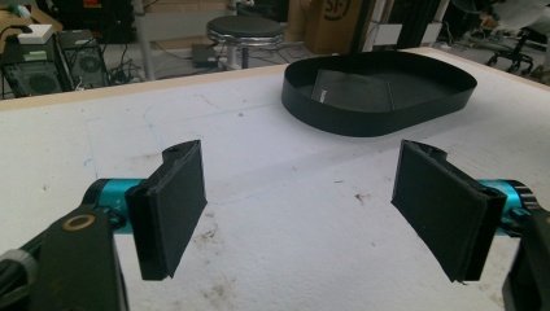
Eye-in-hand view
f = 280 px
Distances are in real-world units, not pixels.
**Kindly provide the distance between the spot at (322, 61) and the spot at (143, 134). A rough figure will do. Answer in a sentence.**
The direct distance between the spot at (322, 61) and the spot at (143, 134) works out to 26 centimetres.

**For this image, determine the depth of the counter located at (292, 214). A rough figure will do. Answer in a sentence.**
The distance between the lens and the counter located at (292, 214) is 20 centimetres.

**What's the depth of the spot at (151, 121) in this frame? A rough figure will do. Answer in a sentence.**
The estimated depth of the spot at (151, 121) from the camera is 29 centimetres.

